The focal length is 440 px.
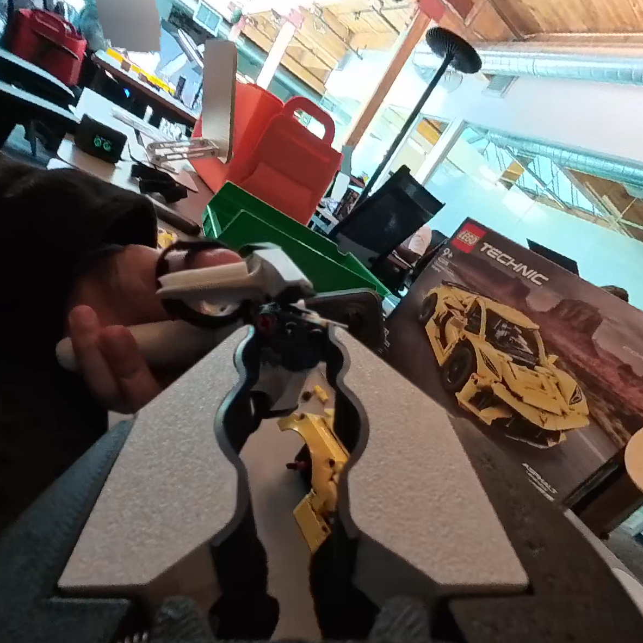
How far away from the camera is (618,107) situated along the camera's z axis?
4.564 m

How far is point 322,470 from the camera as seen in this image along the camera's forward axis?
28.3cm

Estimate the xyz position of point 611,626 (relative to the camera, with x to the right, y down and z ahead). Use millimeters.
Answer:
(38, 41, 55)

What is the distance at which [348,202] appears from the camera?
3682 millimetres

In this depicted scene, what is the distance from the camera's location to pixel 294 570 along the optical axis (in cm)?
24.5

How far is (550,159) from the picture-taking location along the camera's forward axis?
540.0cm

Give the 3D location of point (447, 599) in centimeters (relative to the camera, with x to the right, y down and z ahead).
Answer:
(1.8, 4.0, 5.8)

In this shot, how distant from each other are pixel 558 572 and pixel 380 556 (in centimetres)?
2.6

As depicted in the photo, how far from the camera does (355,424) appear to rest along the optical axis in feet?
0.316

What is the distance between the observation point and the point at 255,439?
0.342 meters

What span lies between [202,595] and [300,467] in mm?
258

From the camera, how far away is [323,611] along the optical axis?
0.738 ft

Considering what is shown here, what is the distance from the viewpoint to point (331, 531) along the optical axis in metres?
0.265

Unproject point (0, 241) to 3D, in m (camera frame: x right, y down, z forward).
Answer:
(-0.184, -0.043, 0.248)
